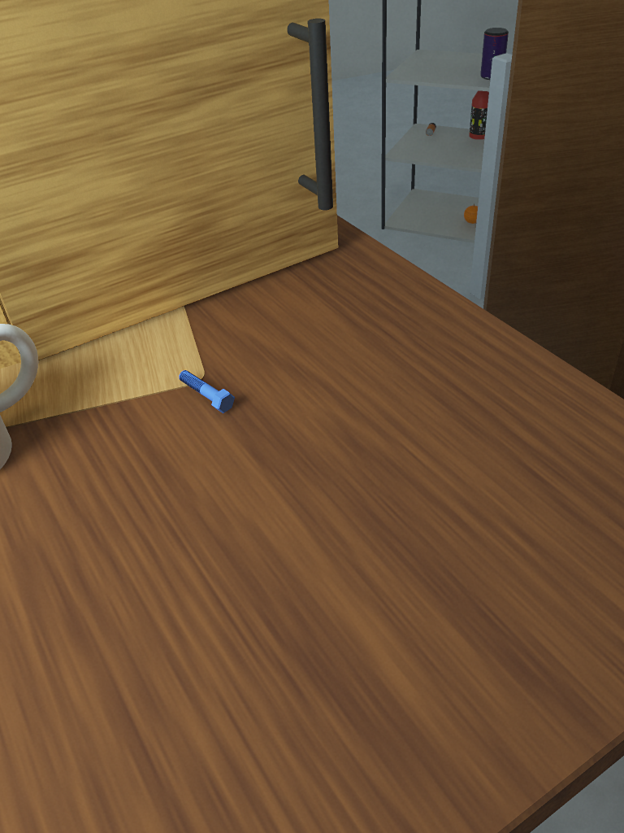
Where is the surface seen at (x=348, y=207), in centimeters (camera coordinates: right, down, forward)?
(13.2, -74.6, 261.0)

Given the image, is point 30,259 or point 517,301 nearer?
point 30,259

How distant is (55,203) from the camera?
45.3 cm

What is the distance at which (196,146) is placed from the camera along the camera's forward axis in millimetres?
482

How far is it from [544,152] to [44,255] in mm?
928

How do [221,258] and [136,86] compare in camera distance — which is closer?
[136,86]

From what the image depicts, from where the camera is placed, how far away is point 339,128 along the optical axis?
3.18 meters

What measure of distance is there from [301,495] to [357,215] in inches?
89.88

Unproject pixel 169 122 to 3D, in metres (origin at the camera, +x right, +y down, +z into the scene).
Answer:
(-0.090, -0.186, 0.464)

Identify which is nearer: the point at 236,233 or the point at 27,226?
the point at 27,226

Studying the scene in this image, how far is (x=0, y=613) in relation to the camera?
0.35 metres

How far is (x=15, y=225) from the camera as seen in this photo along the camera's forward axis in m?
0.45

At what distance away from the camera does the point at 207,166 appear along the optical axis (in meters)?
0.49

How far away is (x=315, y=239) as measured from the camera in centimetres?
57.9

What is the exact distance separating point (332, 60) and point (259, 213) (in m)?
3.46

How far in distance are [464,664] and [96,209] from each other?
34.9 centimetres

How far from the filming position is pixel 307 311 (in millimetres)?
536
